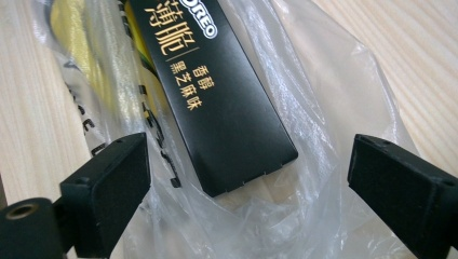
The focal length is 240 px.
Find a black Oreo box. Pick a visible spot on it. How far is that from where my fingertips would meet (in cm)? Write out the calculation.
Where the fingertips would meet: at (247, 143), depth ≈ 11.2 cm
Black Oreo box: at (241, 148), depth ≈ 13.1 cm
Forward = object depth − fingertip depth = 13.1 − 11.2 = 1.9 cm
Right of the fingertips ≈ -0.2 cm
Down from the fingertips ≈ 0.4 cm
Distance = √(forward² + right² + down²) = √(1.9² + (-0.2)² + 0.4²) = 2.0 cm
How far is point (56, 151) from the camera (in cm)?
18.1
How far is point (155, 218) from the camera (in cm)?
16.7
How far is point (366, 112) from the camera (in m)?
0.18
